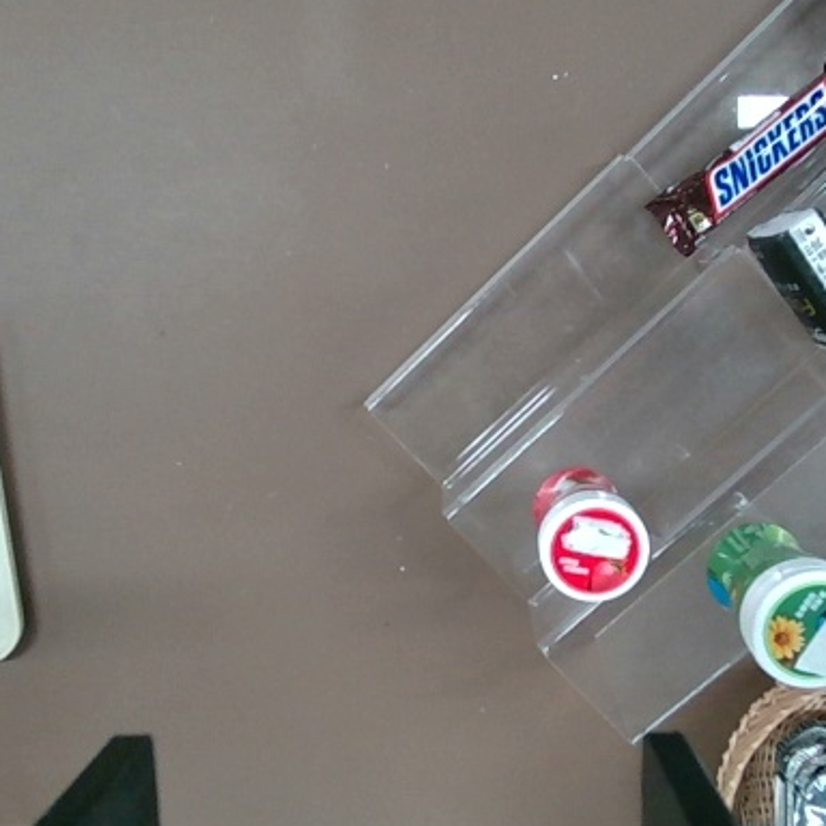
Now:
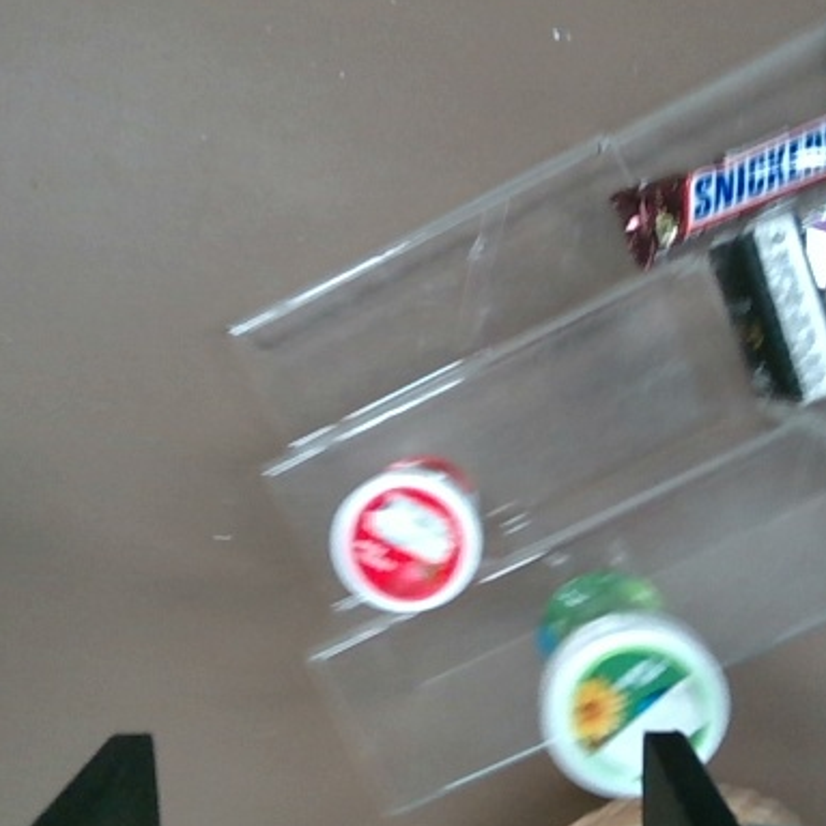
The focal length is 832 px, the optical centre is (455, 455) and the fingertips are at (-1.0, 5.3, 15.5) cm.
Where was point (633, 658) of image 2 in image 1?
[802, 594]
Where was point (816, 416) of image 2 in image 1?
out of view
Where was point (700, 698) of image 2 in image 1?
out of view
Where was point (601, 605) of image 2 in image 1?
[757, 555]
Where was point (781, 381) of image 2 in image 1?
out of view
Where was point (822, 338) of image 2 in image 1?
out of view
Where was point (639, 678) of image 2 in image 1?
[810, 607]
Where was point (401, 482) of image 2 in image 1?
[578, 506]
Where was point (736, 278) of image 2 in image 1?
[780, 265]
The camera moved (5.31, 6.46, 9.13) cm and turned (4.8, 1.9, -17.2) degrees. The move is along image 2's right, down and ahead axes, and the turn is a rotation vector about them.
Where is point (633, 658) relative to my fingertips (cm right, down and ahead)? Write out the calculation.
Same point in image 1: (802, 594)
Lens distortion: small
Corrected for the turn = (802, 594) rotated by (-4.8, -1.9, 17.2) degrees = (711, 758)
Disparity in y = 758 - 658 = 100 px
Pixels from centre = 758 - 455 = 303 px
Depth = (focal length * move down - pixels from centre * move ahead) / disparity = (832 * 6.46 - 303 * 9.13) / 100 = (5374.72 - 2766.39) / 100 = 2608.33 / 100 = 26.1 cm
Right of the camera = (x - centre x) * depth / focal length = (633 - 455) * 26.1 / 832 = 5.6 cm
Down from the camera = (y - centre y) * depth / focal length = (658 - 455) * 26.1 / 832 = 6.4 cm
From the fingertips = (right, down, depth) - fingertips = (5.6, 6.4, 26.1) - (-1.0, 5.3, 15.5) = (6.6, 1.1, 10.6) cm
Is that point where the fingertips would close? no
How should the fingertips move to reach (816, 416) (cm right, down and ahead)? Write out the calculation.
Same point in image 1: out of view, so can't triangulate
Estimated depth ~ 34.3 cm
Right of the camera = (x - centre x) * depth / focal length = (816 - 455) * 34.3 / 832 = 14.9 cm
Down from the camera = (y - centre y) * depth / focal length = (416 - 455) * 34.3 / 832 = -1.6 cm
From the fingertips = (right, down, depth) - fingertips = (14.9, -1.6, 34.3) - (-1.0, 5.3, 15.5) = (15.9, -6.9, 18.8) cm
Is that point where the fingertips would close? no
